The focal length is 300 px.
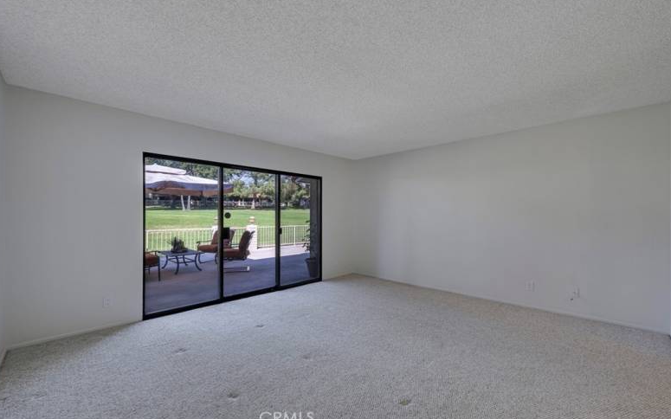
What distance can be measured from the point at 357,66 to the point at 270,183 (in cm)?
306

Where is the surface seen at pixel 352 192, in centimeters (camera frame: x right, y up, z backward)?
(39, 37, -648)

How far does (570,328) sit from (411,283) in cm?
246

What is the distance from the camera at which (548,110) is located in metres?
3.46

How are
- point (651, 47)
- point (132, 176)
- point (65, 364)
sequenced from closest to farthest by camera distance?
1. point (651, 47)
2. point (65, 364)
3. point (132, 176)

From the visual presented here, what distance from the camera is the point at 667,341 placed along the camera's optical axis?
9.90ft

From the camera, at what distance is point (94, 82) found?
9.24ft

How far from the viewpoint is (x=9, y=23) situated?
1950 mm

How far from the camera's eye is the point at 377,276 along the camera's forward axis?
6044 mm

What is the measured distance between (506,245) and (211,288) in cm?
456

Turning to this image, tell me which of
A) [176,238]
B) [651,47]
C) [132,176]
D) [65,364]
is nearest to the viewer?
[651,47]

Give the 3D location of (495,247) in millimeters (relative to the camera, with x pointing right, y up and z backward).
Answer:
(2437, -572, -4478)

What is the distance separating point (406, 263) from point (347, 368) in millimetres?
3308

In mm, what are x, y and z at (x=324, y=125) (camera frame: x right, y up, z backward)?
(-149, 1147, -4032)

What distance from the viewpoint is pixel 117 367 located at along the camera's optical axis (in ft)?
8.33

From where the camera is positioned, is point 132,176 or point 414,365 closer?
point 414,365

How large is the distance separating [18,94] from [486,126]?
5314 millimetres

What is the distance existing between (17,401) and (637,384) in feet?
15.0

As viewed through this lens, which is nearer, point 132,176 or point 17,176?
point 17,176

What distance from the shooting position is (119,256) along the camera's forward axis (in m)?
3.46

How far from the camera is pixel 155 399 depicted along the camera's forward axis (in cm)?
212

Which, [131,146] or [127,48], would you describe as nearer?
[127,48]

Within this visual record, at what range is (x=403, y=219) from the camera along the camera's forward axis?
18.4ft
